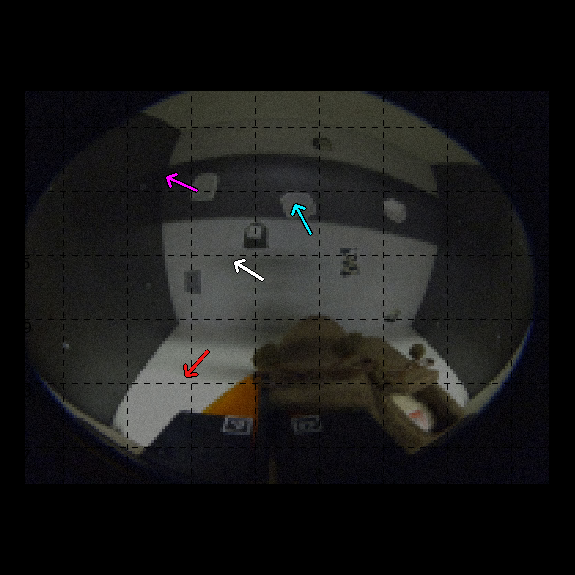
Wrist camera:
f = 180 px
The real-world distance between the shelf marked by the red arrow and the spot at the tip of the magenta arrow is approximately 32.0 cm.
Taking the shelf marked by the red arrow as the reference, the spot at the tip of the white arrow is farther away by 7.4 cm.
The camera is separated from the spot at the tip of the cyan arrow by 21.0 cm.
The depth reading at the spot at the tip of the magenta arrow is 16.3 cm.
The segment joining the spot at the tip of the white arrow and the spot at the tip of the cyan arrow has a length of 12.4 cm.
